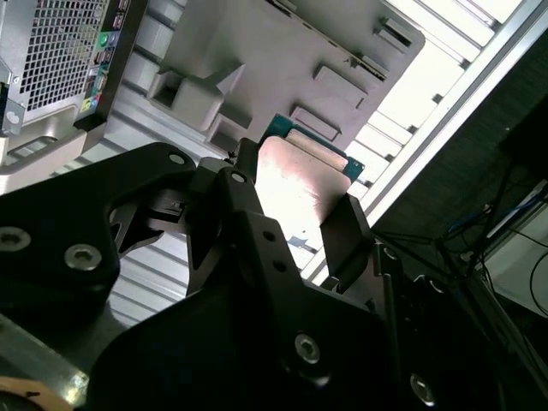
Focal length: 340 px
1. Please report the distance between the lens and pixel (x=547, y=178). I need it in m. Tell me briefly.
The z-distance from the camera to pixel (x=547, y=178) is 1.189 metres.
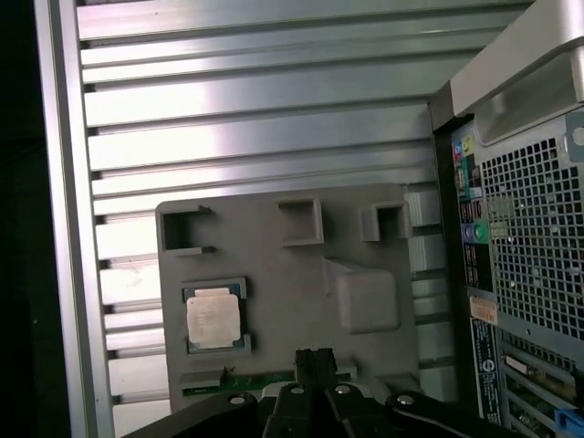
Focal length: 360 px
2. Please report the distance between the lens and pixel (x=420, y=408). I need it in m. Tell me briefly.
The z-distance from the camera to pixel (x=420, y=408) is 0.101 metres.
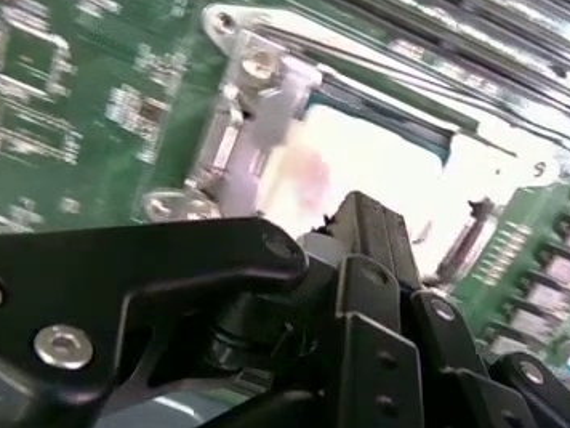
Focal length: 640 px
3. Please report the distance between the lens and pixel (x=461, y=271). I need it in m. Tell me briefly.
The z-distance from the camera to pixel (x=461, y=271) is 0.187 metres.
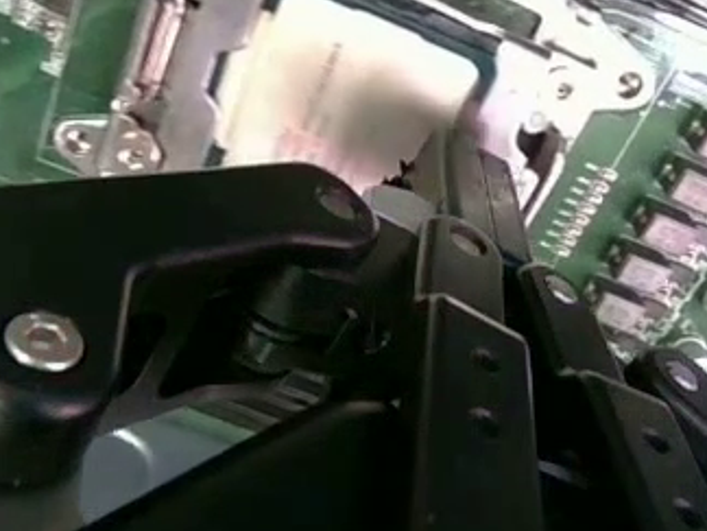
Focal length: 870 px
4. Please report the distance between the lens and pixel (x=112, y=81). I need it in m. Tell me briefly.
The z-distance from the camera to pixel (x=112, y=81) is 0.171 metres.
